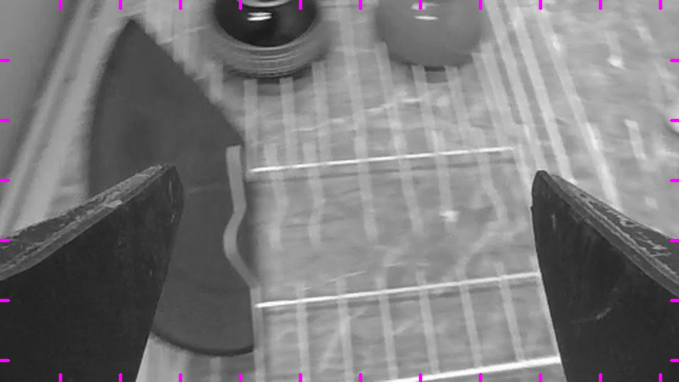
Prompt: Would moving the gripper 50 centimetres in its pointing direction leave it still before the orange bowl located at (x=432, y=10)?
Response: nope

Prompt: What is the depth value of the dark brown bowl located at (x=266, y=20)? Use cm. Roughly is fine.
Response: 51 centimetres

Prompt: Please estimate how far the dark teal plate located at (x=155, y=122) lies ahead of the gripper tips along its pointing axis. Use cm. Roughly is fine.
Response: 14 centimetres

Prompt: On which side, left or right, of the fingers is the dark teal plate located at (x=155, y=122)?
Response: left

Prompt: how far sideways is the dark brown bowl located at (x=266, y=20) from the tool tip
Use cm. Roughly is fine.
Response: 9 centimetres left

